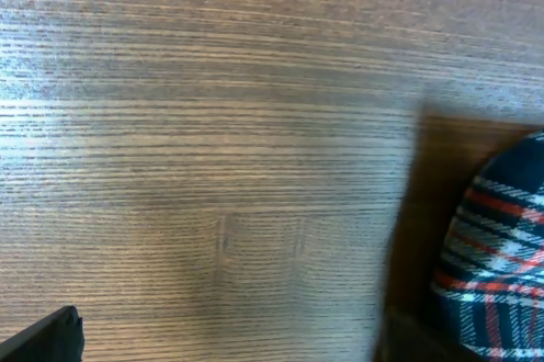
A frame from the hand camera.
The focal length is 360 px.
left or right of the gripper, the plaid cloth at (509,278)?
right

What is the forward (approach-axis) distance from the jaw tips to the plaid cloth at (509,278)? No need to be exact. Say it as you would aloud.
six centimetres

